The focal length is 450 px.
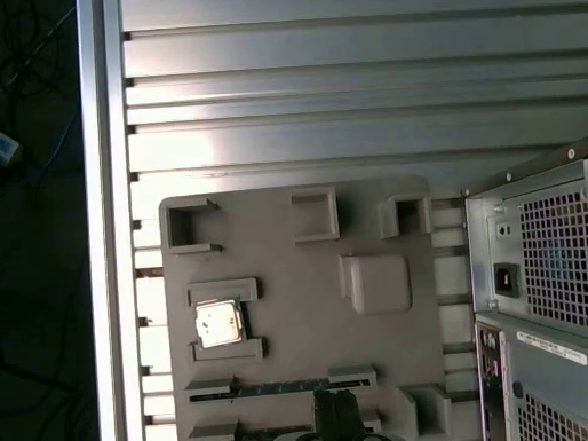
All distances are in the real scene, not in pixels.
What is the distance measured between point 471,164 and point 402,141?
61 millimetres

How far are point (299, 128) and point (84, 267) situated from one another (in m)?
1.005

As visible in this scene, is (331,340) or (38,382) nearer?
(331,340)

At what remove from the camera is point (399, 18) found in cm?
38.3

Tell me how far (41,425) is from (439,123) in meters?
1.270

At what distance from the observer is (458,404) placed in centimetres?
35.7

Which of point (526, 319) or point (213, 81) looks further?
point (213, 81)

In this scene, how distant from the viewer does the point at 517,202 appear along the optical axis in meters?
0.304

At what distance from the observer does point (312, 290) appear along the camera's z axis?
360mm

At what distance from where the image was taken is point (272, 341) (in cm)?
35.8

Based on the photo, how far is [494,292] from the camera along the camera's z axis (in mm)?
348

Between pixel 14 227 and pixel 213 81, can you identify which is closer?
pixel 213 81

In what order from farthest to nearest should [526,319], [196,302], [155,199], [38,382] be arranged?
1. [38,382]
2. [155,199]
3. [196,302]
4. [526,319]

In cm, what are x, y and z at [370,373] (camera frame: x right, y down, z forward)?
(5.7, 11.4, 33.1)

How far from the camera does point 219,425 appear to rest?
0.349 m

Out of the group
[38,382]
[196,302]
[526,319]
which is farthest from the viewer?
[38,382]

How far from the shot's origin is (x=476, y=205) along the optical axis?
36.0 cm

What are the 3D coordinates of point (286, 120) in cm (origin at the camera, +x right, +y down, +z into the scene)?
(-0.6, -8.2, 37.8)

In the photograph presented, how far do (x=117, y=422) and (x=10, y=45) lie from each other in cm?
123.9

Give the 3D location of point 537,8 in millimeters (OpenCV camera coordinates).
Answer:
(207, -180, 382)

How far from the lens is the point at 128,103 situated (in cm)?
38.0

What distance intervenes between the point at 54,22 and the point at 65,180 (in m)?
0.427

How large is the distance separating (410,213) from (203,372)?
0.676 feet
